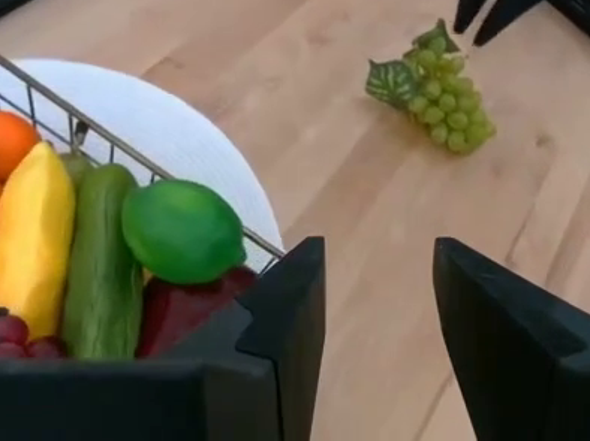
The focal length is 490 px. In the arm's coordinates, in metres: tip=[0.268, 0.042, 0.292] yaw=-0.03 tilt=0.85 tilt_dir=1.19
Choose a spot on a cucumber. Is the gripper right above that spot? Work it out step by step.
Cucumber: at (105, 271)
Where the gripper would land: (204, 359)
Offset right in the picture ≈ -0.069 m
Offset up in the picture ≈ 0.033 m
Picture right, in the arm's axes = (cos(yaw), sin(yaw)) = (cos(-0.03), sin(-0.03)) = (1.000, -0.030)
Picture up, in the arm's axes = (-sin(yaw), cos(yaw)) = (0.030, 1.000)
Move = offset right * picture right + offset up * picture up = -0.069 * (1.000, -0.030) + 0.033 * (0.030, 1.000) = (-0.068, 0.035) m
Goal = tip + move = (0.268, 0.042) + (-0.068, 0.035) = (0.200, 0.077) m
Distance to move = sqrt((-0.068)^2 + 0.035^2) = 0.076 m
Lined up (within 0.02 m)? 0.076 >= 0.02, so no
